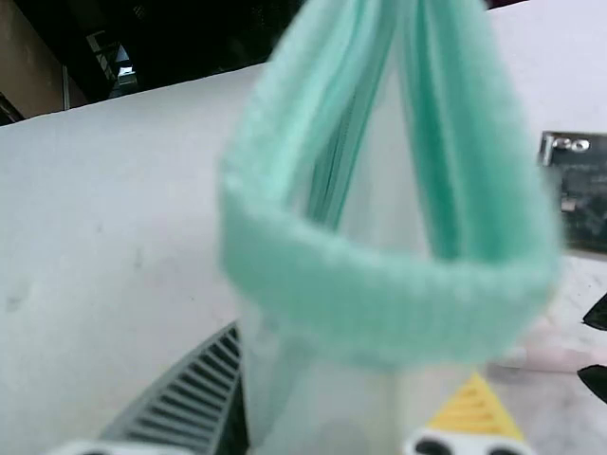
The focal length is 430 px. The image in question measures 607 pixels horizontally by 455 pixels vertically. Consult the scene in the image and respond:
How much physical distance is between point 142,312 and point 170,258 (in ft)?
0.13

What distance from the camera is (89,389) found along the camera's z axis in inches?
9.47

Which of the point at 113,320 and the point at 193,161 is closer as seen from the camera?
the point at 113,320

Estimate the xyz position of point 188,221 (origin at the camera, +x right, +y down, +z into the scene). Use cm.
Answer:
(-8.2, -0.5, 30.8)

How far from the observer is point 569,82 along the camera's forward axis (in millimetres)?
359

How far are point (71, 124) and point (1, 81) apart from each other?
2.017 ft

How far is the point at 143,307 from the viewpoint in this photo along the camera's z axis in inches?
10.58

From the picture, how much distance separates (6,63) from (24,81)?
0.06 metres

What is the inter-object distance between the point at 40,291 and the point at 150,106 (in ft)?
0.64

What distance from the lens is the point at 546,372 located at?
0.758ft

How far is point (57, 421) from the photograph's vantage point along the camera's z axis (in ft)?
0.76

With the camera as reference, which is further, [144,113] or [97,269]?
[144,113]

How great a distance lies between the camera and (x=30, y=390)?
243mm

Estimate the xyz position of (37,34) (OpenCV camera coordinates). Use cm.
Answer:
(-64.9, -47.4, 104.5)

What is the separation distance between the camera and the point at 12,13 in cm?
95.3

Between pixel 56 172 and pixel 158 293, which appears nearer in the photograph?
pixel 158 293

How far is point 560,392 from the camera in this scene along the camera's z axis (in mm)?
223

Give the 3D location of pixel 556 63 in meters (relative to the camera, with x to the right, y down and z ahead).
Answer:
(0.222, -0.145, 0.375)

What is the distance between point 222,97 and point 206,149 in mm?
70

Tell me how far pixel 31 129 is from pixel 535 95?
0.44 metres

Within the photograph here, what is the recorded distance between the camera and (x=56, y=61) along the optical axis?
110.4cm
